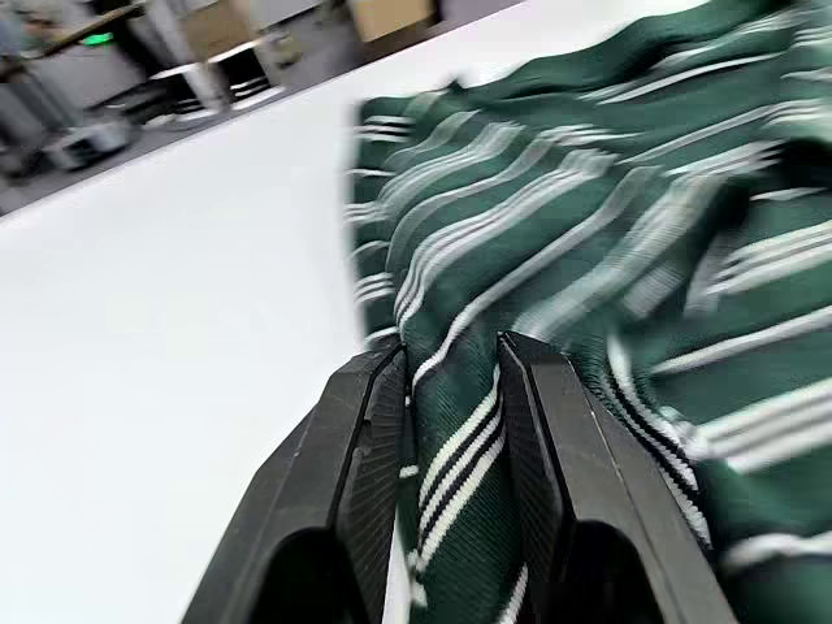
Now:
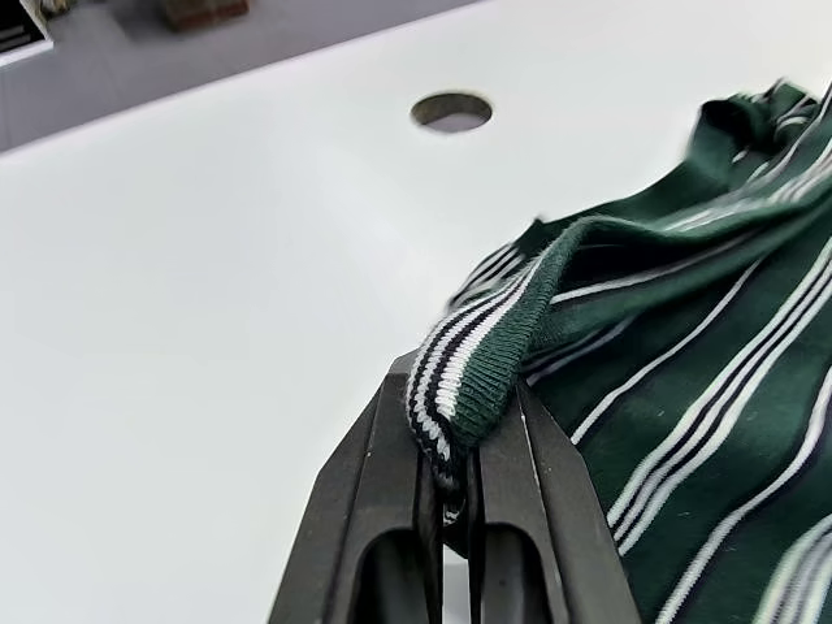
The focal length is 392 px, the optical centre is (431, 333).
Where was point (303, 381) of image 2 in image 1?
[252, 379]
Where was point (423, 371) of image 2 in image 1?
moved
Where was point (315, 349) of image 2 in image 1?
[281, 341]
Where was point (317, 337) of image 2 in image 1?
[289, 328]
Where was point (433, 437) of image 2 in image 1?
moved
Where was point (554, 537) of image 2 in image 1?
on the gripper
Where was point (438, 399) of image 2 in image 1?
moved
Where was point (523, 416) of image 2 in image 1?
on the gripper
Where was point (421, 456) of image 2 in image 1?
on the gripper
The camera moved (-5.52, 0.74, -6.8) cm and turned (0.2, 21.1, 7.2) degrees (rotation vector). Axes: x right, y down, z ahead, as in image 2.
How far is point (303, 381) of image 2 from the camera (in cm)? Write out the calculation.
Match in image 1: (252, 379)
Lens distortion: small
With the camera's turn undone = (252, 379) rotated by (-0.2, -21.1, -7.2) degrees = (41, 434)
Shift in x = 41 - 303 = -262 px
Pixels from centre = 41 - 431 = -390 px
Depth = (focal length · move right - pixels from centre · move ahead) / shift = (392 · (-5.52) - (-390) · (-6.8)) / (-262) = (-2163.84 - 2652) / (-262) = -4815.84 / (-262) = 18.4 cm
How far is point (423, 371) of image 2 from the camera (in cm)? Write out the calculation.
Match in image 1: it moved, so can't triangulate
Depth ≈ 7.1 cm
